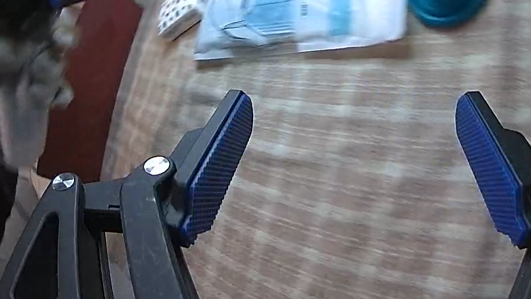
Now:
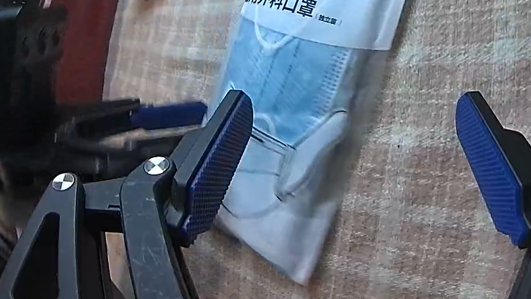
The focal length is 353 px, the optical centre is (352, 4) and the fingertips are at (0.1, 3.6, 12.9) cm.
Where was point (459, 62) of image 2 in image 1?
[435, 122]
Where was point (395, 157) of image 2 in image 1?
[385, 184]
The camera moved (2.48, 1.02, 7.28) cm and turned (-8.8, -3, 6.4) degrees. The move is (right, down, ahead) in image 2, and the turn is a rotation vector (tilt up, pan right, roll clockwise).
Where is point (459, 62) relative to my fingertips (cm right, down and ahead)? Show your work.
Same point in image 1: (435, 122)
Lens distortion: small
Without the rotation = (435, 122) rotated by (8.8, 3, -6.4) degrees = (461, 55)
Shift in y = 55 - 62 = -7 px, too small to triangulate
Depth by eye ~ 16.1 cm
Right of the camera ~ 5.1 cm
Down from the camera ~ 2.8 cm
Offset = (right, down, depth) - fingertips = (5.1, 2.8, 16.1) - (0.1, 3.6, 12.9) = (5.0, -0.8, 3.2) cm
Would the fingertips close on that exact spot? no
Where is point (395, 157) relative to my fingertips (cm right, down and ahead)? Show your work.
Same point in image 1: (385, 184)
Lens distortion: too large to triangulate
Depth by eye ~ 16.1 cm
Right of the camera ~ 2.1 cm
Down from the camera ~ 7.5 cm
Offset = (right, down, depth) - fingertips = (2.1, 7.5, 16.1) - (0.1, 3.6, 12.9) = (2.0, 3.9, 3.2) cm
Would the fingertips close on that exact spot? no
